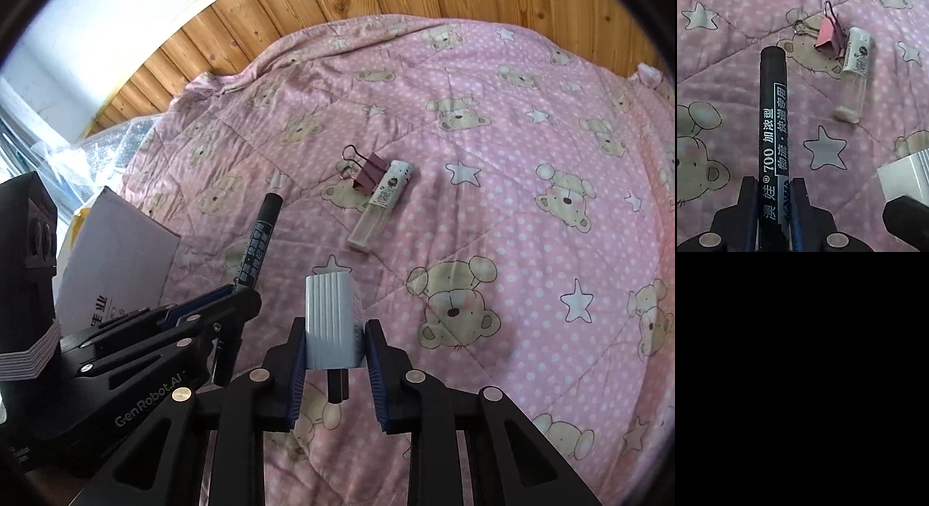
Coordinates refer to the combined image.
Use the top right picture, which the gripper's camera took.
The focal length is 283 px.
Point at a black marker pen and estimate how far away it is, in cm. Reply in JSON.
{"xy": [771, 122], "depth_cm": 12.9}
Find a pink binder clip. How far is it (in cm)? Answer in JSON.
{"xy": [829, 36], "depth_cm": 19.6}
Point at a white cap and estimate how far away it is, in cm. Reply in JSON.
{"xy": [919, 177], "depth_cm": 11.2}
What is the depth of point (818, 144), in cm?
17.0
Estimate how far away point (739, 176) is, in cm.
15.1
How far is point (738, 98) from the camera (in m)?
0.171
